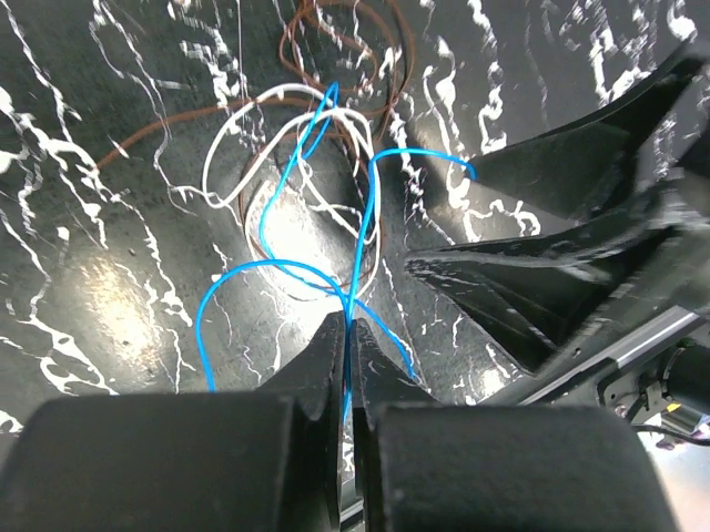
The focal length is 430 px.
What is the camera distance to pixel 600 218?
148mm

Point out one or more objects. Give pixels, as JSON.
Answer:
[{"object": "blue cable", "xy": [276, 262]}]

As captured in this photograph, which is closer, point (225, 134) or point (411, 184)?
point (225, 134)

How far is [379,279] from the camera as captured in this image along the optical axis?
12.81 inches

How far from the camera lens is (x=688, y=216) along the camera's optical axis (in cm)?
11.8

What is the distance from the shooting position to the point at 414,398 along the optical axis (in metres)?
0.08

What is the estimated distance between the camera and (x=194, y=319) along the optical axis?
0.936ft

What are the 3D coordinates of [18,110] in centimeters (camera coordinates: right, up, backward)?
(-18.5, 8.7, -23.4)

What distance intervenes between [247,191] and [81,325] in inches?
5.18

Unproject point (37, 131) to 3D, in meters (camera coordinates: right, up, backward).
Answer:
(-0.178, 0.077, -0.238)

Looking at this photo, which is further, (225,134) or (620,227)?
(225,134)

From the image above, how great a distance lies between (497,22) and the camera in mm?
318

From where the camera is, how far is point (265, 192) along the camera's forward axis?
286 mm

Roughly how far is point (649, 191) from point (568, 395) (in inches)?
13.02

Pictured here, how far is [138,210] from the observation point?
262 millimetres

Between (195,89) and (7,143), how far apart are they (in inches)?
4.16

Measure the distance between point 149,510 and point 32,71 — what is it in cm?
28.9

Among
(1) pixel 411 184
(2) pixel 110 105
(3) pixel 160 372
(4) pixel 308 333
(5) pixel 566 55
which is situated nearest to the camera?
(4) pixel 308 333
